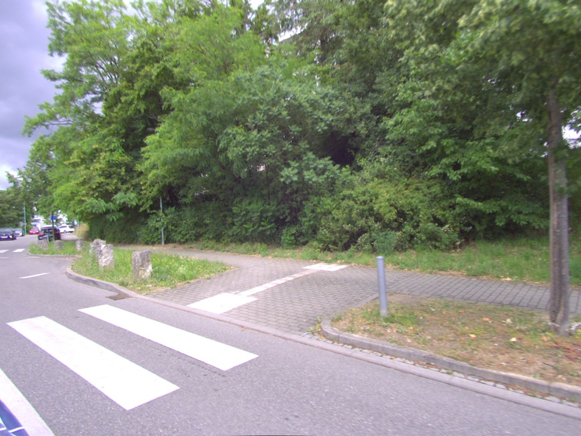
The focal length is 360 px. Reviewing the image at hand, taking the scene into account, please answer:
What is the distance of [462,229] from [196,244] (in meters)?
10.8

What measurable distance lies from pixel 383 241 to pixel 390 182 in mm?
1736

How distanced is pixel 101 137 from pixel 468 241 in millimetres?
20505

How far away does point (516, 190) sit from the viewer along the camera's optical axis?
30.5 feet

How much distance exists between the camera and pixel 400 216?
9.66 m

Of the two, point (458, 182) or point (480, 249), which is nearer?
point (480, 249)

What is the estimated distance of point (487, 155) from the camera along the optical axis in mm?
8311

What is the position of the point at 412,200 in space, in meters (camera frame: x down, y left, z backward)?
(-0.44, -3.07, -9.32)

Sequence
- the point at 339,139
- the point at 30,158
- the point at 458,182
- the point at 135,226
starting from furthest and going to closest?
the point at 30,158
the point at 135,226
the point at 339,139
the point at 458,182

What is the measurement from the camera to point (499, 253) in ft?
26.4

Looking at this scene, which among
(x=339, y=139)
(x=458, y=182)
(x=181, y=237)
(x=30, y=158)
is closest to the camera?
(x=458, y=182)

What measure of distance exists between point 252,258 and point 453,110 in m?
7.27

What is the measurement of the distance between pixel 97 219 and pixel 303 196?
21692 millimetres

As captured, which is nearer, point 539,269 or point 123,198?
point 539,269

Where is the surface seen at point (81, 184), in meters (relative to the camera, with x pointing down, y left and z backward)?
(-1.67, 10.84, -18.29)

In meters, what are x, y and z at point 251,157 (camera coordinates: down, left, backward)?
(-1.78, 1.17, -10.84)

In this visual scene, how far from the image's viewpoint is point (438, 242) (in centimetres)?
912

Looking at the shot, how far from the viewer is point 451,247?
30.5 ft

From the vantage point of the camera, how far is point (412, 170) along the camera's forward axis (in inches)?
407

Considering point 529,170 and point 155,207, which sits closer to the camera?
point 529,170

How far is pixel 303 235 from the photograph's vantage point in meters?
12.3

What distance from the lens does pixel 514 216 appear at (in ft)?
29.7

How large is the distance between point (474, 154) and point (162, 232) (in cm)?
1523
